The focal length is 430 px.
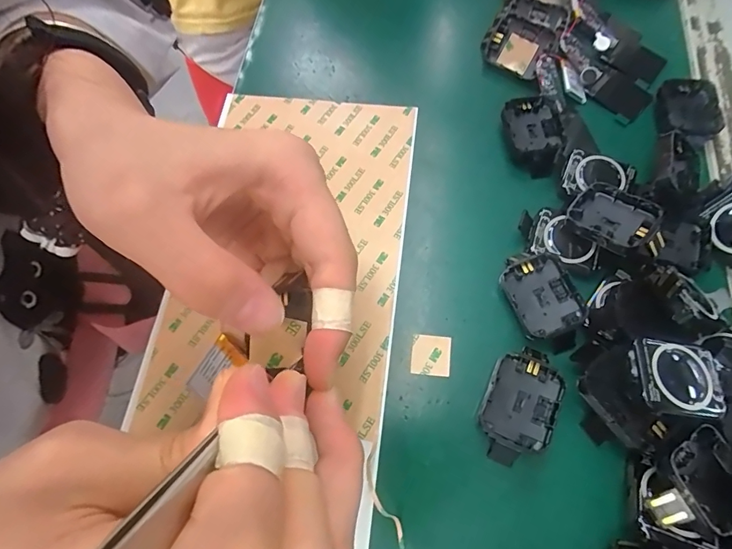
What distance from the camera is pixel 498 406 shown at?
196 mm

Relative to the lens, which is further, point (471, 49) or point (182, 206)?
point (471, 49)

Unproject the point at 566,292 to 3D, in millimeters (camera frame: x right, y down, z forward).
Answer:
(103, 9, 212)

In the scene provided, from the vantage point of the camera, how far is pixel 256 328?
141 millimetres

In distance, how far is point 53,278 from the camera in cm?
27.0

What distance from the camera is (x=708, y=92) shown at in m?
0.242

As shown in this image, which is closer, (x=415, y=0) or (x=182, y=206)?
(x=182, y=206)

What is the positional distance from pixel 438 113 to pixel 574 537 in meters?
0.448

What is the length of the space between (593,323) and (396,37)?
0.407m

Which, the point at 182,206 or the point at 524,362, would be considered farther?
the point at 524,362

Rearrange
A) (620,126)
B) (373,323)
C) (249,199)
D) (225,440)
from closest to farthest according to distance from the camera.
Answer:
(225,440)
(249,199)
(373,323)
(620,126)

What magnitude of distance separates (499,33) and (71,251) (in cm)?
27.4

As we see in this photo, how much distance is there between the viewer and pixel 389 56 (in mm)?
505

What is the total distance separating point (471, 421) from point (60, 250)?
0.680ft

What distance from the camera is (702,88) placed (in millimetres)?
242

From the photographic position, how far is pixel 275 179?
5.65 inches

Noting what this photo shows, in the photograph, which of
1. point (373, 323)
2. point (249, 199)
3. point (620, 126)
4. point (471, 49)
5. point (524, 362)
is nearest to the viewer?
point (249, 199)

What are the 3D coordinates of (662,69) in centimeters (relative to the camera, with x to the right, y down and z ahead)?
(19.7, -13.6, 26.9)

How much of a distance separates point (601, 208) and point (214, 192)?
0.196 m

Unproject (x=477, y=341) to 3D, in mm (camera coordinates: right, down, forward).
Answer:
(60, 36, 224)

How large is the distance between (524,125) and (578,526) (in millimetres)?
214

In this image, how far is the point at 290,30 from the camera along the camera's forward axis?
1.935 ft

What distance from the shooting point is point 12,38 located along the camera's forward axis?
0.729 ft
